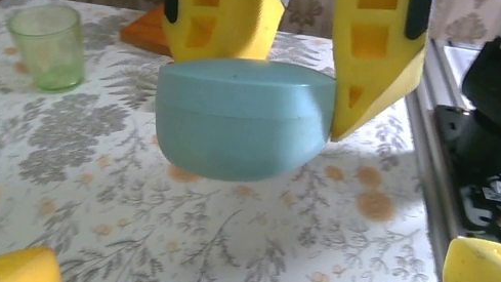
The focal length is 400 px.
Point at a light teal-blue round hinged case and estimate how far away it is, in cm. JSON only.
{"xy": [238, 119], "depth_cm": 8.6}
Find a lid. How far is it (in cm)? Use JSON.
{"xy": [241, 88], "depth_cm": 8.4}
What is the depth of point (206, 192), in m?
0.412
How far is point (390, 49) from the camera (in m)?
0.107
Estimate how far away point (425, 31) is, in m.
0.103
